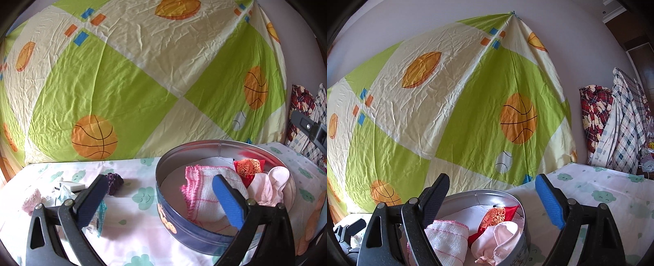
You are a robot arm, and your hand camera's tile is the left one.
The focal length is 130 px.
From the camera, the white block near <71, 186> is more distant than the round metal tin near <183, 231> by 71 mm.
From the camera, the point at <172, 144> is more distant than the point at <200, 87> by 69 mm.
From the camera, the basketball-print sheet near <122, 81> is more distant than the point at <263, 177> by 92 mm.
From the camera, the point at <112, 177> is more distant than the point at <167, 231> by 90 mm.
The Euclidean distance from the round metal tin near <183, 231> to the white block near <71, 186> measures 213 mm.
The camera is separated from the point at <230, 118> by 358 mm.
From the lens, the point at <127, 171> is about 324 mm away.
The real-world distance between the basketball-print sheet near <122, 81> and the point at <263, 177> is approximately 371 mm.
